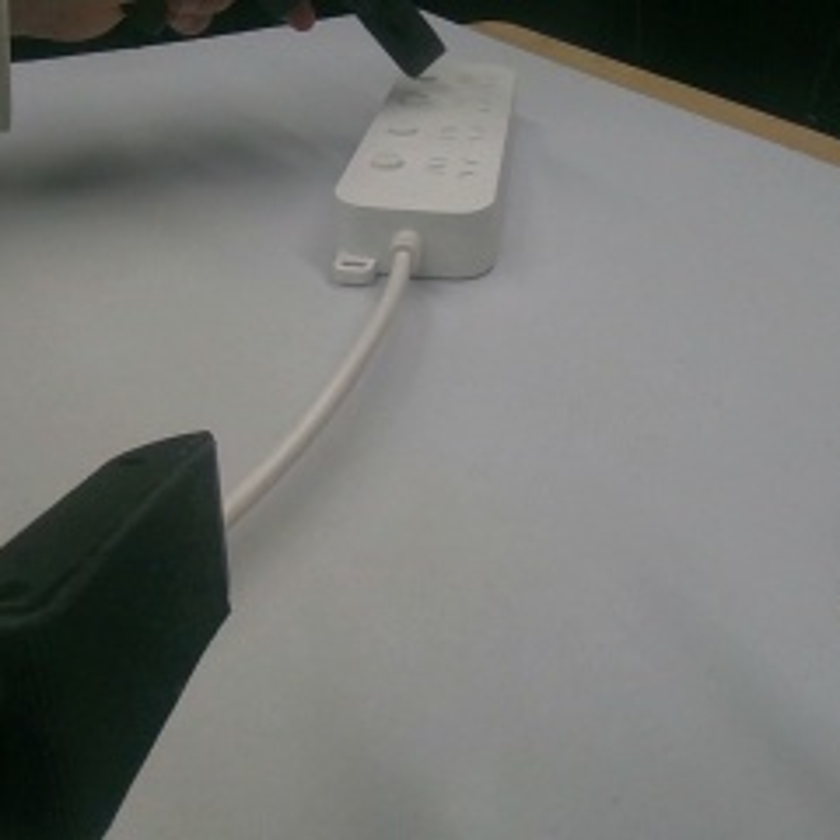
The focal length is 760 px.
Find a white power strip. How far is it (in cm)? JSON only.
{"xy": [418, 183], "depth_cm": 31.8}
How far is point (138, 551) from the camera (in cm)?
7.1
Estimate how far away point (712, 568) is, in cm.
20.8
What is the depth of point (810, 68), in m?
1.75
